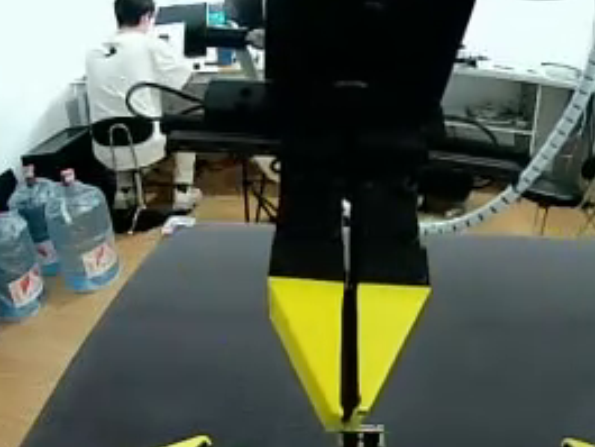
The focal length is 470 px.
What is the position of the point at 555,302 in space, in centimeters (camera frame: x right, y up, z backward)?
(27.5, -8.1, -44.6)

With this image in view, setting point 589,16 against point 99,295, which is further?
point 589,16

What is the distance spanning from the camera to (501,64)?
234.6 centimetres

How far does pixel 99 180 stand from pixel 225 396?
2295 mm

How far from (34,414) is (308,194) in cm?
151.0

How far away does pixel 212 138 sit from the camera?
0.170 meters

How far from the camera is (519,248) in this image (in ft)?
1.805

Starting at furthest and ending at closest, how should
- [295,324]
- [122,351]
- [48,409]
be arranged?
[122,351]
[48,409]
[295,324]

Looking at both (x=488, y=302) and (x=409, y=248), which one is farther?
(x=488, y=302)

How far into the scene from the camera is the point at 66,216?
1.711m

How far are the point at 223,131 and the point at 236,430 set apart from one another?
25.1 centimetres

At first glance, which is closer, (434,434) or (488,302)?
(434,434)

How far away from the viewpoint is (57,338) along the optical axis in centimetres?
157.4

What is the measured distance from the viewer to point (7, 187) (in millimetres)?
2070

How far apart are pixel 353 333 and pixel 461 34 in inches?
4.12

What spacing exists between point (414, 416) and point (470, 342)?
107mm

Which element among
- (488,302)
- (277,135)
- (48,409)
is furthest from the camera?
(488,302)

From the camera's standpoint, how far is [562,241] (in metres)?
0.560

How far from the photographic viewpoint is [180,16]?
9.005 feet

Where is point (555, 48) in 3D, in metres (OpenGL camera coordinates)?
(1.494, 1.108, -2.407)

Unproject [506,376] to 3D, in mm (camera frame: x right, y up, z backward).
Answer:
(177, -130, -361)

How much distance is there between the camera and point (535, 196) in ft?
5.565

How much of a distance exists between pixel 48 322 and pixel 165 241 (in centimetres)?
136.9
